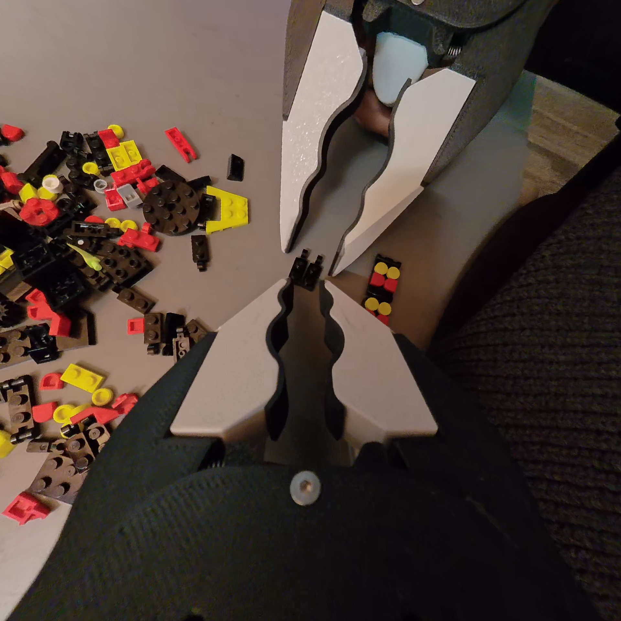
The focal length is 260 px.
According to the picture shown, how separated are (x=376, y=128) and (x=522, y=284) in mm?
128

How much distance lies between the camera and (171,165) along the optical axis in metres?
0.162

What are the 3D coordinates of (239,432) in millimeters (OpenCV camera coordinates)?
(-18, 30, 64)

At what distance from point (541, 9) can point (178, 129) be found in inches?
7.27

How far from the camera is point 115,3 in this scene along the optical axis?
182 mm

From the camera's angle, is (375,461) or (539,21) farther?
(539,21)

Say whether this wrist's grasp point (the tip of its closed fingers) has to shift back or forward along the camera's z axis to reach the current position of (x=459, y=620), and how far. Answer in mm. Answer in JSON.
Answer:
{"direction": "back", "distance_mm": 116}

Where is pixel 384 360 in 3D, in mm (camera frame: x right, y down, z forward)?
(24, 16, 85)

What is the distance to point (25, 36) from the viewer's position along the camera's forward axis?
6.46 inches

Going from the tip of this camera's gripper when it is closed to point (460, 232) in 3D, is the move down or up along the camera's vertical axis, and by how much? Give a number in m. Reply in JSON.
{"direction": "up", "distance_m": 0.042}

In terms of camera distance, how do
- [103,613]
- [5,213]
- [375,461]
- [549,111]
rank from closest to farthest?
1. [103,613]
2. [375,461]
3. [5,213]
4. [549,111]

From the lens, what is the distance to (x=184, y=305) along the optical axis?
0.472 ft

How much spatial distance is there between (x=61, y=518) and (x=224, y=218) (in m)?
0.162

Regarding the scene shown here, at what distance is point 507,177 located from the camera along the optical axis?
0.211m

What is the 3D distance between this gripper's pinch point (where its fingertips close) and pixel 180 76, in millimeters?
172

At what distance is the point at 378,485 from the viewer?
0.166 feet

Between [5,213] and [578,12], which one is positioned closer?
[5,213]

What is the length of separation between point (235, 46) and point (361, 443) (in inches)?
10.65

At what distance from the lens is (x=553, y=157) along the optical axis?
4.306ft

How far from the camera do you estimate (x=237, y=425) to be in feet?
0.214

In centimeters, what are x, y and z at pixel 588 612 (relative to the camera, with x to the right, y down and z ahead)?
(4.3, 4.6, 4.0)

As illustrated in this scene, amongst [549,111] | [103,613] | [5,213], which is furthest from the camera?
[549,111]

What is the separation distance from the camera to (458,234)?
7.45 inches

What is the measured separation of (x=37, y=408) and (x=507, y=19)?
250 millimetres

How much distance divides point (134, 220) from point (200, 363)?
11.6 cm

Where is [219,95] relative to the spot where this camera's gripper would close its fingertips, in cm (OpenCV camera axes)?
(-6.3, -13.4, 2.8)
